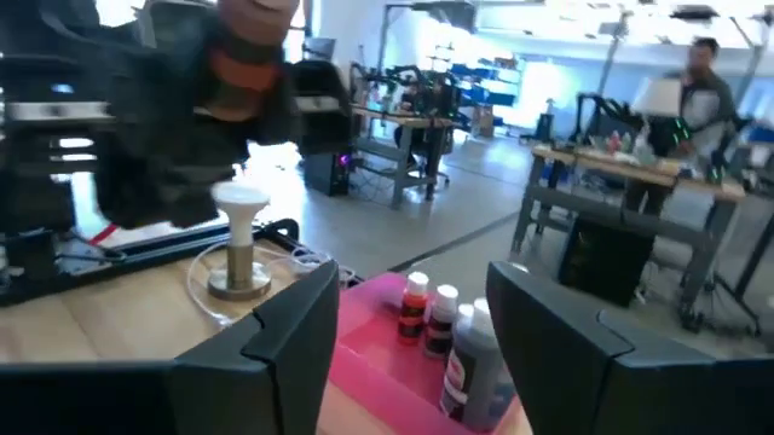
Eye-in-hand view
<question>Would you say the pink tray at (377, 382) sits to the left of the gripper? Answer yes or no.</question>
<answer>yes</answer>
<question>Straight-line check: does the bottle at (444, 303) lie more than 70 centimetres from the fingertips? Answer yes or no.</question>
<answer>no</answer>
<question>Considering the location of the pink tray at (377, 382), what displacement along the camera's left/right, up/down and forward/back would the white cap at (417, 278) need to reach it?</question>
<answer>5.3 centimetres to the left, 8.9 centimetres down and 12.8 centimetres back</answer>
